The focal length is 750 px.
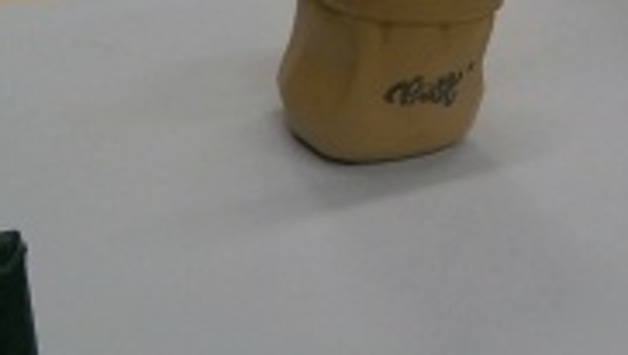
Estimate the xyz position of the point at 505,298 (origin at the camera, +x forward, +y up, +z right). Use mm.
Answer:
(239, -39, 62)

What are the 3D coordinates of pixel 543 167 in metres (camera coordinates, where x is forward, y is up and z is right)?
(0.311, 0.004, 0.095)

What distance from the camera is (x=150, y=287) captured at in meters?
0.231

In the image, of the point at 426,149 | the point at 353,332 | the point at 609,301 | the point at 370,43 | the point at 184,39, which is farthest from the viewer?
the point at 184,39

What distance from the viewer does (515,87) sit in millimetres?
372

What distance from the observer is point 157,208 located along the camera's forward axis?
0.265 meters

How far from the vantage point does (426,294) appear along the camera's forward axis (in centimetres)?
23.7

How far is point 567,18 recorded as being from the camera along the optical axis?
1.509 feet

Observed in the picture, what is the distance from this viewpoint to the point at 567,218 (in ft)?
0.918

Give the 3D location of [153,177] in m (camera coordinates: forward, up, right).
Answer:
(0.282, -0.001, -0.060)

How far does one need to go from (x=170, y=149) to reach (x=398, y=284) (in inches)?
4.36

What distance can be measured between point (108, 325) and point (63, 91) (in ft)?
0.492

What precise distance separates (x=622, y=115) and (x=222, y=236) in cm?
21.1

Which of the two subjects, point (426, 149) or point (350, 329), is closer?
point (350, 329)

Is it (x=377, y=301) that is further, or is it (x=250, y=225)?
(x=250, y=225)

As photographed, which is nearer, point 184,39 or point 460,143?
point 460,143

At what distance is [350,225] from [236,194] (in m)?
0.044

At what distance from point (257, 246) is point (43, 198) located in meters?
0.079

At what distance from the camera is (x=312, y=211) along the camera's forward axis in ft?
0.890

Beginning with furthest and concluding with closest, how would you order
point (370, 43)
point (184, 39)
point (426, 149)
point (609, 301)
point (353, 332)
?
point (184, 39)
point (426, 149)
point (370, 43)
point (609, 301)
point (353, 332)

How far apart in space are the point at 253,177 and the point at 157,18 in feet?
0.519

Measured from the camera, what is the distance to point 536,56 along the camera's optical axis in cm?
40.6

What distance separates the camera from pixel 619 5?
48.7cm
